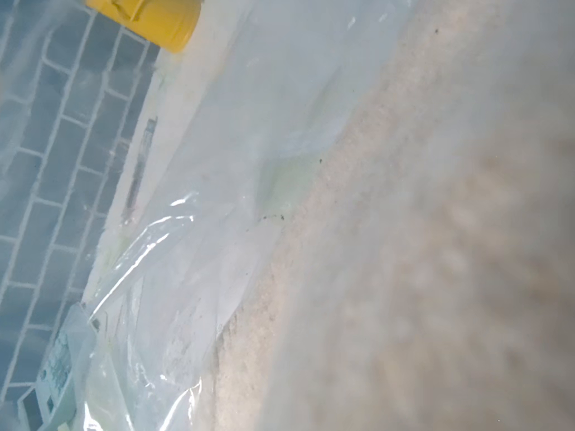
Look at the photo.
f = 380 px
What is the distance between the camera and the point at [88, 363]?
519 millimeters.
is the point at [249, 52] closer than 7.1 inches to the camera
Nope.
